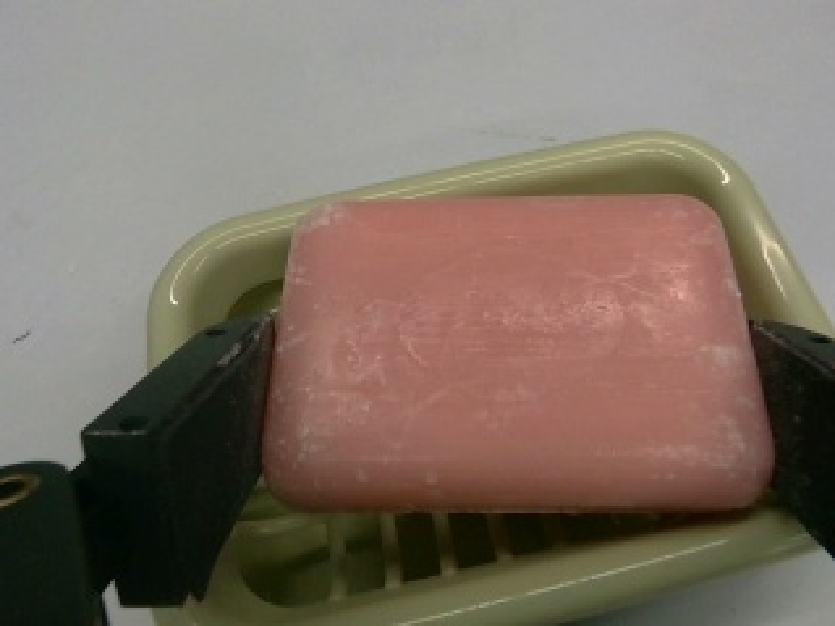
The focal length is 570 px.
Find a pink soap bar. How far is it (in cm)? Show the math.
Position in the image: (516, 373)
Opposite edges: (276, 353), (749, 353)
Span in pixels = 749 - 276 = 473 px
Actual span: about 6.9 cm
Distance = focal length * actual span / span in pixels = 570 * 6.9 / 473 = 8.3 cm
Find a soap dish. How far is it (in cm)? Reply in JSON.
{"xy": [344, 569], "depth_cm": 10.3}
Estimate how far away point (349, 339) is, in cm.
8.2
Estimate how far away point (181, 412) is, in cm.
6.4
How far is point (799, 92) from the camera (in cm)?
16.6
